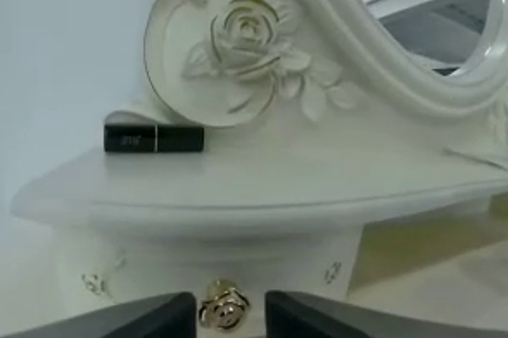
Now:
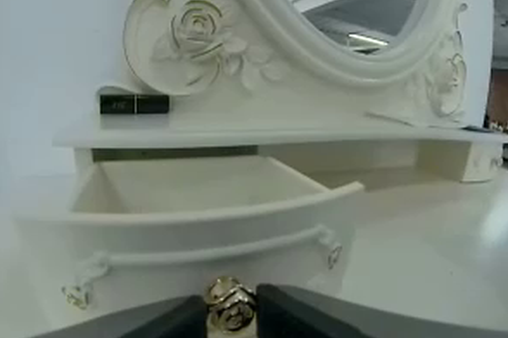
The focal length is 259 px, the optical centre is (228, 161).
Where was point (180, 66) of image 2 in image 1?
[221, 86]
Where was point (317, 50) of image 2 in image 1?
[397, 71]
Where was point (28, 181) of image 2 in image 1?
[23, 225]
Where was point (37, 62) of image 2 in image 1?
[34, 77]
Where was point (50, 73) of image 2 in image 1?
[50, 91]
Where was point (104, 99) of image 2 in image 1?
[111, 130]
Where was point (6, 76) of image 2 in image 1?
out of view
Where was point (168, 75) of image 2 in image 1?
[204, 98]
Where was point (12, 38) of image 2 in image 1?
[7, 46]
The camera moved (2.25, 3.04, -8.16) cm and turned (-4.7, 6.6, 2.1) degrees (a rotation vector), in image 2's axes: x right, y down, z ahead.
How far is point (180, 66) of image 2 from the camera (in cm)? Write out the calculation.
Match in image 1: (221, 86)
Lens distortion: small
With the camera's turn undone = (221, 86) rotated by (4.7, -6.6, -2.1) degrees = (187, 62)
Disparity in x = 187 - 180 = 7 px, too small to triangulate
Depth ≈ 28.3 cm
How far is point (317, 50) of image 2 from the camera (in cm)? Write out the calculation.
Match in image 1: (397, 71)
Lens distortion: too large to triangulate
Depth ≈ 31.8 cm
